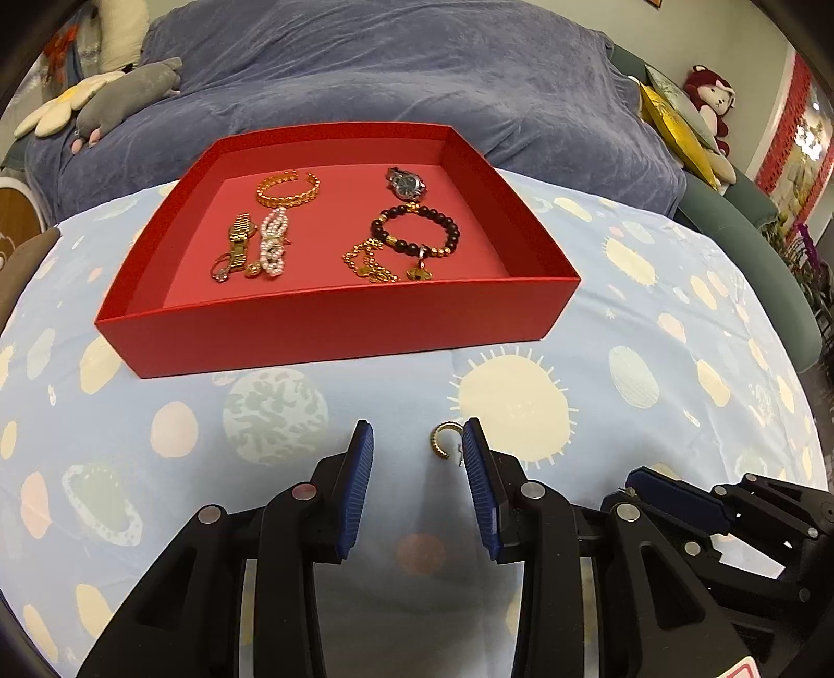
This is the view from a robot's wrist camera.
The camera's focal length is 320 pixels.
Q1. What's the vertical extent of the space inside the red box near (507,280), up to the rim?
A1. Approx. 0.05 meters.

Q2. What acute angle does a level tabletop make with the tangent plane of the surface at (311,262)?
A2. Approx. 0°.

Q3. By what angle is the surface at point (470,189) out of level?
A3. Approx. 88°.

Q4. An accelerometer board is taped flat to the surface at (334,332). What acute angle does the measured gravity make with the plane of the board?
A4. Approx. 1°.

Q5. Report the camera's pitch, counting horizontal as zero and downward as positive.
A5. Approx. 53°.

